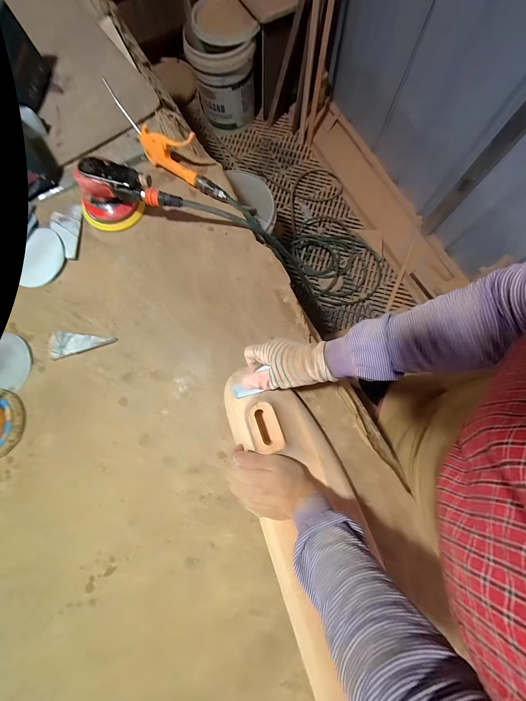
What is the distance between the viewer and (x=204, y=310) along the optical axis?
0.500m

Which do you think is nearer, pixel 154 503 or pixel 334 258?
pixel 154 503

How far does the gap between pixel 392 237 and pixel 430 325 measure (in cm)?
143.8

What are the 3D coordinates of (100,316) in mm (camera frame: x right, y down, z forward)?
(-294, -61, 493)

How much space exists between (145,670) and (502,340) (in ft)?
2.072

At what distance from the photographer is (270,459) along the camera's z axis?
0.364 meters

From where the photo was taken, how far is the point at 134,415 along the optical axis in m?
0.454

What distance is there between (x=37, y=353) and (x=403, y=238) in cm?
162.0

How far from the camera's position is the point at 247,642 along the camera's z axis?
394 millimetres

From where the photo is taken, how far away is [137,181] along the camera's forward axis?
0.471m

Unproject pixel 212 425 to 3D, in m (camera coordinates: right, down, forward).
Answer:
(-0.083, 0.126, 0.453)

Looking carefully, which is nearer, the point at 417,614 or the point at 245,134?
the point at 417,614

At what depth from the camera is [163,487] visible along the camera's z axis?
0.433m

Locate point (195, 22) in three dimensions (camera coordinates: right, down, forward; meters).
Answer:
(-0.303, -1.483, 1.226)

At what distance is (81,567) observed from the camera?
16.26 inches

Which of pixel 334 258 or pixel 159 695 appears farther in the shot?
pixel 334 258

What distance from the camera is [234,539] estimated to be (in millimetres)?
417

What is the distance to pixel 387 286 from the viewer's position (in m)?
1.372

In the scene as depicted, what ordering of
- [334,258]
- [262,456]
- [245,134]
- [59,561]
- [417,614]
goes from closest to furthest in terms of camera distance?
[417,614], [262,456], [59,561], [334,258], [245,134]

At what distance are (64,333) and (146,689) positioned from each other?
550 millimetres

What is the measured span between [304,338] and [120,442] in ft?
1.158

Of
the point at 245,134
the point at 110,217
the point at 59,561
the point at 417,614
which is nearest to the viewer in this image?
the point at 417,614

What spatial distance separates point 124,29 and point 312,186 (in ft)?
3.648
